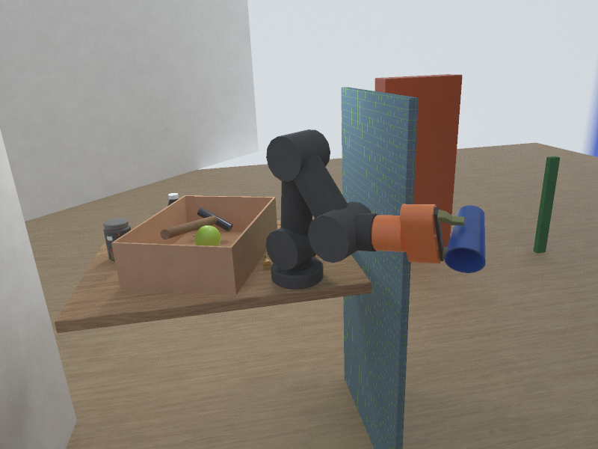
<question>depth from camera for the spot at <272, 240>
Tell me briefly.</question>
<answer>Around 105.9 cm.</answer>
<question>What's the z-distance of the cup at <468, 240> from the camera? Tell me briefly.</question>
<answer>The camera is 76.7 cm from the cup at <468, 240>.</answer>
<question>I'm trying to tell which is farther from the camera, the hammer at <196, 224> or the spot at <324, 259>. Tell me briefly.</question>
<answer>The hammer at <196, 224> is further.</answer>
<question>What's the extra depth of the spot at <425, 410> beyond the spot at <124, 308>? Tell me briefly.</question>
<answer>62.3 cm, approximately.</answer>
<question>Where along the depth axis is the spot at <454, 238>, counting from the camera? Tell me briefly.</question>
<answer>I'd say 78.6 cm.</answer>
<question>What distance is the spot at <287, 212> from the camera at? Tell me briefly.</question>
<answer>The depth is 102.5 cm.</answer>
<question>Please tell me the depth of the spot at <124, 398> as seen from the camera. Tell me briefly.</question>
<answer>Approximately 176.3 cm.</answer>
